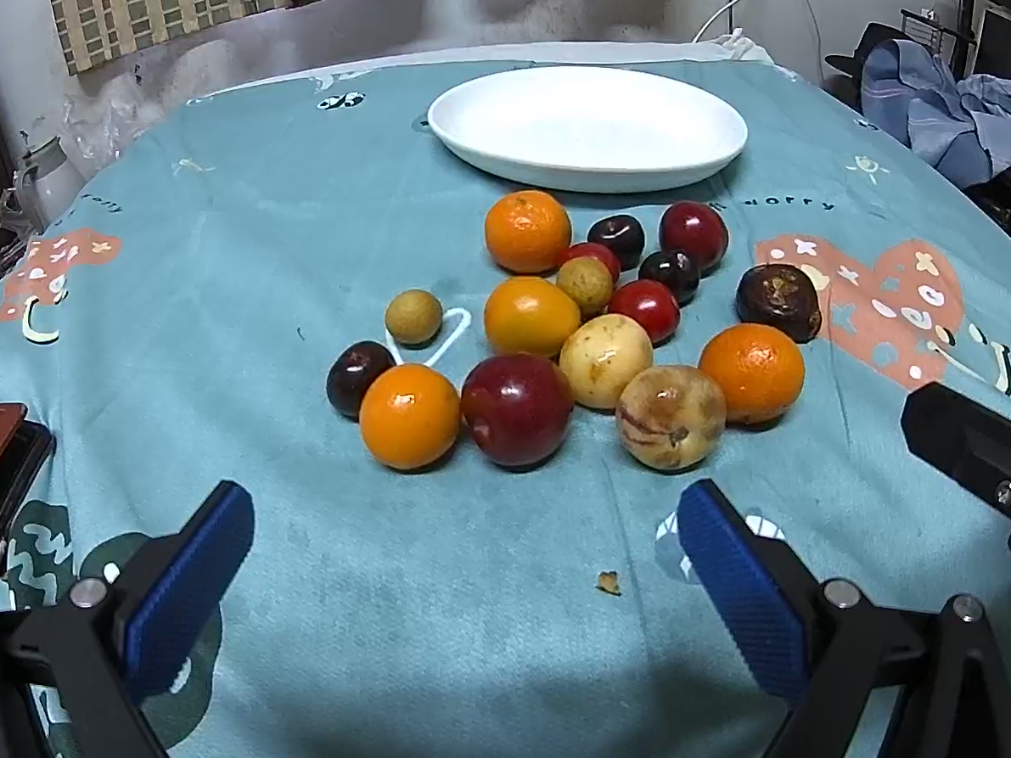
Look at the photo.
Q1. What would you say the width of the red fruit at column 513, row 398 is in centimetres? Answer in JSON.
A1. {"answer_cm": 3.9}

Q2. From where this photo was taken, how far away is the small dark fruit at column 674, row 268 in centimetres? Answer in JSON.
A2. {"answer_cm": 23.5}

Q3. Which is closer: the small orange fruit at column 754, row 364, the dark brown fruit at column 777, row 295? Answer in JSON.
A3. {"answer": "small orange fruit"}

